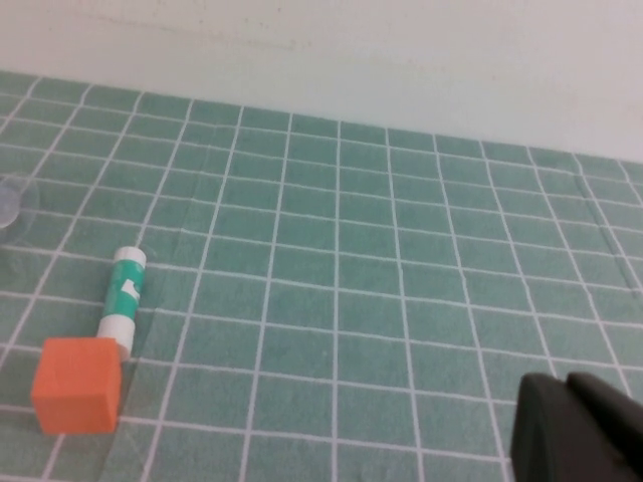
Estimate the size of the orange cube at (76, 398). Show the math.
Real size: about 4.9 cm
Edge pixels: (76, 338), (76, 433)
Size in the image = 433 - 338 = 95 px
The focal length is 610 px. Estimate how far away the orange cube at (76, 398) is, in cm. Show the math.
Distance = focal length * real size / size in the image = 610 * 4.9 / 95 = 31.5 cm
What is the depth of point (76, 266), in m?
0.405
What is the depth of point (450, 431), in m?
0.355
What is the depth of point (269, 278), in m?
0.422
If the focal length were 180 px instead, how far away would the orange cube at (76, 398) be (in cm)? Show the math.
Distance = focal length * real size / size in the image = 180 * 4.9 / 95 = 9.3 cm
